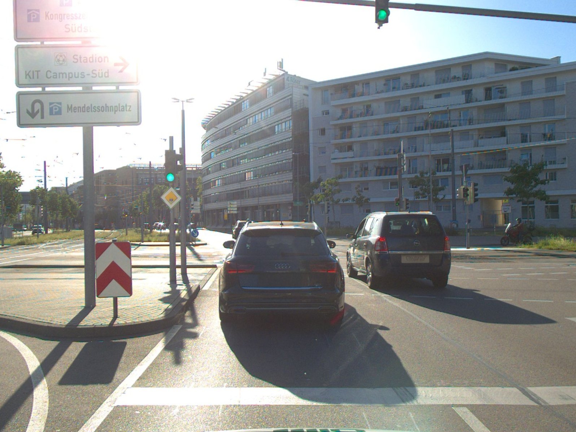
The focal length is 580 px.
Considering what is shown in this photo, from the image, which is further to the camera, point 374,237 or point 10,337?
point 374,237

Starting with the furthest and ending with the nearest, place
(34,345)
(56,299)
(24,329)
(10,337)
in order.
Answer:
1. (56,299)
2. (24,329)
3. (10,337)
4. (34,345)

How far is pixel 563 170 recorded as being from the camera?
69.1m

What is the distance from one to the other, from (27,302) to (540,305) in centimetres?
894

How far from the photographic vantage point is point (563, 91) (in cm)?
6849

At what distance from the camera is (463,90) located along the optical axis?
77.4m

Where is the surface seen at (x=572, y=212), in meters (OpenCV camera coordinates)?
(33.90, -0.42, 69.28)

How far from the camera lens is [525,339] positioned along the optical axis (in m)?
7.38

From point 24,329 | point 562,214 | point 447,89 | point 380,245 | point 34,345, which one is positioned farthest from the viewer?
point 447,89

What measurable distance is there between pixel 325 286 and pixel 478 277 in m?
8.14

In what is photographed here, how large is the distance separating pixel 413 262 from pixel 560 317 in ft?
10.9

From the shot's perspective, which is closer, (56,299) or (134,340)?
(134,340)

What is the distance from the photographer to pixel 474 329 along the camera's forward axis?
26.2ft

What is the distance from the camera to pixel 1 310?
978 centimetres

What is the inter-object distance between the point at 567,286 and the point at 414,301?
4.16 metres

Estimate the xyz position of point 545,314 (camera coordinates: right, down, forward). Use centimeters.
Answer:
(406, 148, 916)

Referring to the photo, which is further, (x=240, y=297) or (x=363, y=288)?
(x=363, y=288)

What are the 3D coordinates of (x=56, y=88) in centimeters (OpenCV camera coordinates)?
(-383, -201, 960)

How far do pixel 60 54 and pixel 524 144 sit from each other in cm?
7006

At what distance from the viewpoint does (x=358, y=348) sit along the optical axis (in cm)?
691

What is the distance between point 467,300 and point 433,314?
174 centimetres

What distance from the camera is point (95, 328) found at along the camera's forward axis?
7.77 meters

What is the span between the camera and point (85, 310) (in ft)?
28.6
